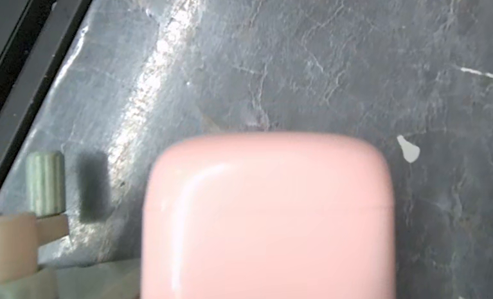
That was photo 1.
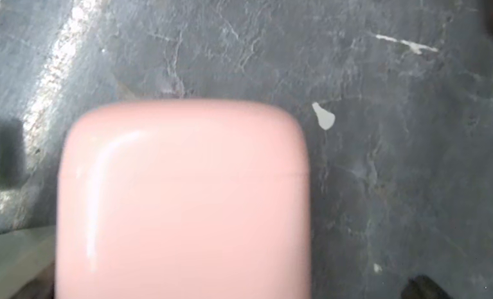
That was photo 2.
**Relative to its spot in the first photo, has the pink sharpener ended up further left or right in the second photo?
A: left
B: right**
A

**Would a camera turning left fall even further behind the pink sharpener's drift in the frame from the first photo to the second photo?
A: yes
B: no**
B

